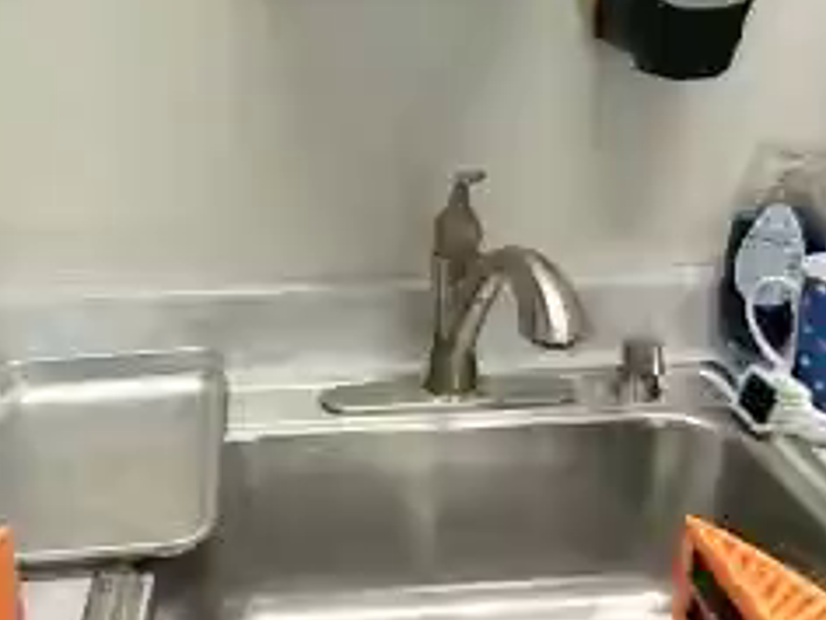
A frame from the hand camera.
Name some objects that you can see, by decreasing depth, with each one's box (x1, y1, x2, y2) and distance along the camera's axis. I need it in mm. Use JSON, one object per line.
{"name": "soap dispenser", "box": [430, 168, 486, 336], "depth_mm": 773}
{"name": "metal faucet", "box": [424, 168, 588, 399], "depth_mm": 750}

